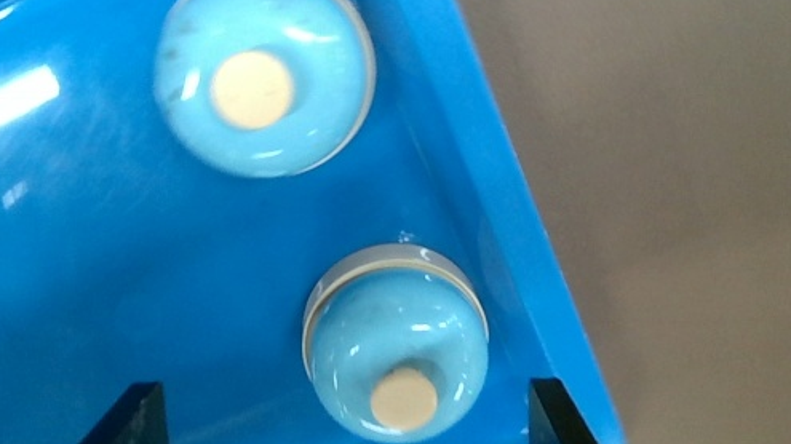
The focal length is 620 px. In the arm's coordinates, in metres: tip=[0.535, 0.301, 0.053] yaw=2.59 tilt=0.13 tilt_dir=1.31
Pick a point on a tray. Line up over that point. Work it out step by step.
Tray: at (66, 259)
Where the gripper would land: (347, 345)
Gap right in the image ≈ -0.094 m
Gap up in the image ≈ 0.019 m
Image right, in the arm's axes = (cos(yaw), sin(yaw)) = (cos(2.59), sin(2.59)) = (-0.852, 0.524)
Image up, in the arm's axes = (-sin(yaw), cos(yaw)) = (-0.524, -0.852)
Move = gap right · image right + gap up · image up = -0.094 · (-0.852, 0.524) + 0.019 · (-0.524, -0.852) = (0.070, -0.065) m
Target = tip + move = (0.535, 0.301) + (0.070, -0.065) = (0.605, 0.236) m
Distance to move = √(0.070² + (-0.065)²) = 0.096 m
Lined up to begin with (within 0.02 m)? 0.096 ≥ 0.02, so no
